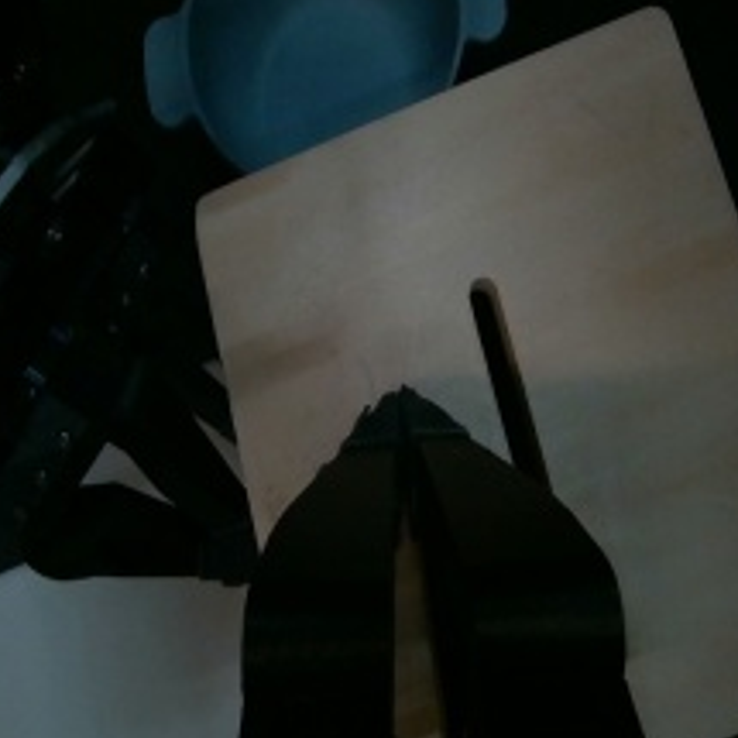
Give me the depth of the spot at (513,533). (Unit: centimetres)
The depth is 8.3 centimetres.
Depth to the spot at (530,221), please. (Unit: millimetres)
It's roughly 137 millimetres from the lens.
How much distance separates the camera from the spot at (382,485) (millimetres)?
Estimated at 98 millimetres.
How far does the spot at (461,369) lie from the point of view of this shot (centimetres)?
It's roughly 13.4 centimetres from the lens.
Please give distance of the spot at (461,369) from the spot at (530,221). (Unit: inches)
Straight line: 1.3 inches.
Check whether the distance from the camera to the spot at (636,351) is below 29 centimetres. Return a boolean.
true
